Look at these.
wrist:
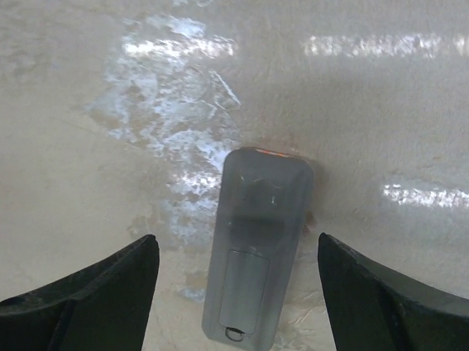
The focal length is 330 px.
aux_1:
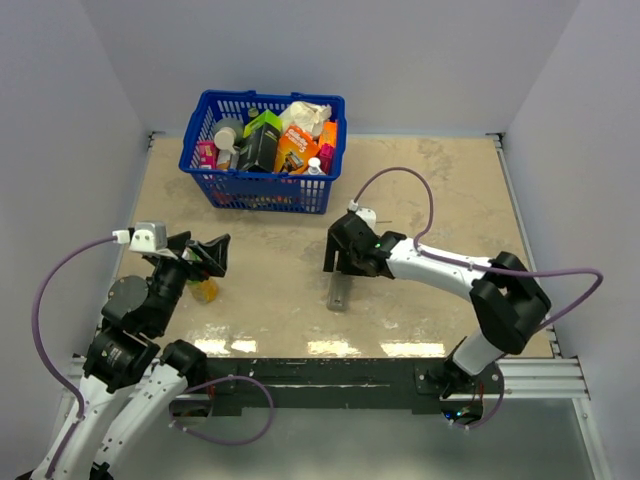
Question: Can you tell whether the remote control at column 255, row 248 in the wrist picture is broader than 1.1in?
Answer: Yes

